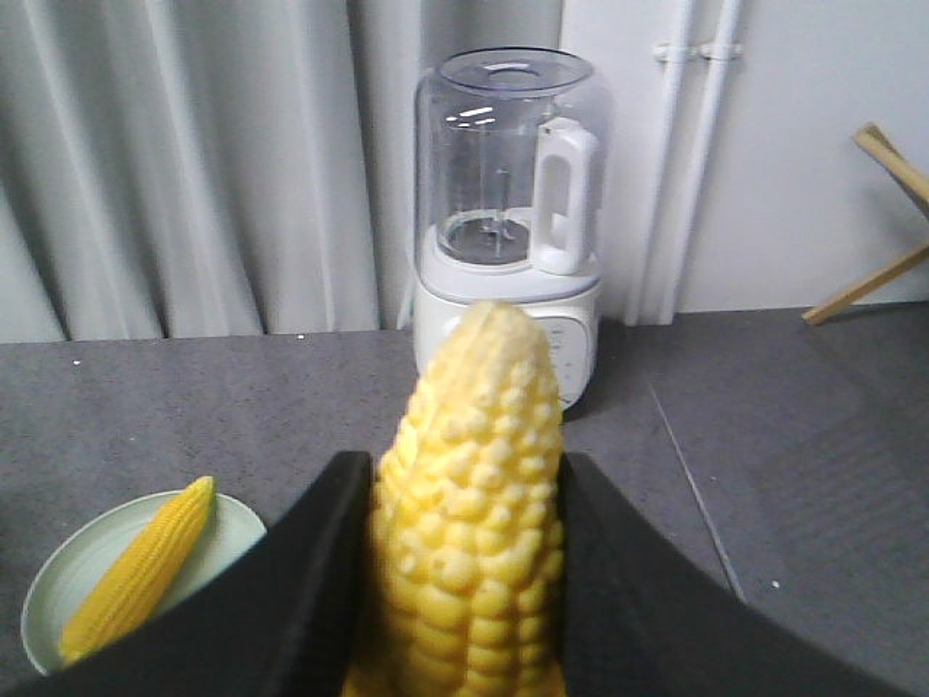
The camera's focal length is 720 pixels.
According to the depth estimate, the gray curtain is 83.4 centimeters from the camera.
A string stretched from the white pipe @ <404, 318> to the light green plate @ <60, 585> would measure 47.7 centimeters.
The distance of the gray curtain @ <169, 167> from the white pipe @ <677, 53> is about 57.1 centimeters.
